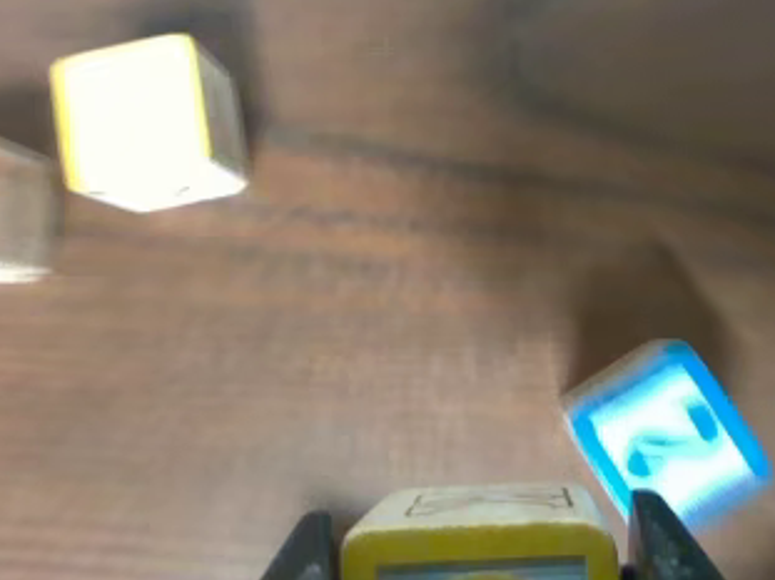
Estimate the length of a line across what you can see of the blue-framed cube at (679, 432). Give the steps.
Real size ≈ 3.0 cm
Opposite edges: (602, 481), (729, 402)
Apparent size = sqrt((729 - 602)^2 + (481 - 402)^2) = 150 px
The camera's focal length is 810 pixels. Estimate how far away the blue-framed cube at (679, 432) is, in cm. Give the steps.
Distance = focal length * real size / apparent size = 810 * 3.0 / 150 = 16.2 cm
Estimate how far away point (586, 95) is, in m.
0.202
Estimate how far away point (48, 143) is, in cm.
20.9
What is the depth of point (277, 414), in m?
0.199
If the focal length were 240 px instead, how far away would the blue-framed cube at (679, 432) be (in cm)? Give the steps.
Distance = focal length * real size / apparent size = 240 * 3.0 / 150 = 4.8 cm
